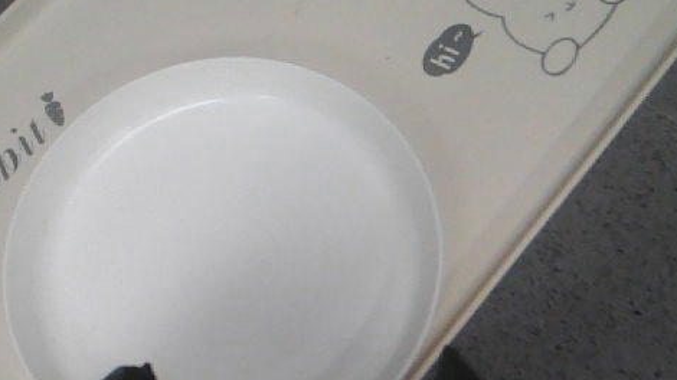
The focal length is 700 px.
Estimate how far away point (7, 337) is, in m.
0.311
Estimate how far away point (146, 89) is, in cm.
32.2
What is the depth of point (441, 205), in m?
0.314
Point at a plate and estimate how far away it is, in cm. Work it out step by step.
Location: (222, 252)
Opposite edges: (42, 162), (411, 360)
Size in the image = sqrt((411 - 42)^2 + (360 - 162)^2) = 419 px
True size: about 18.1 cm
Distance = focal length * true size / size in the image = 700 * 18.1 / 419 = 30.2 cm
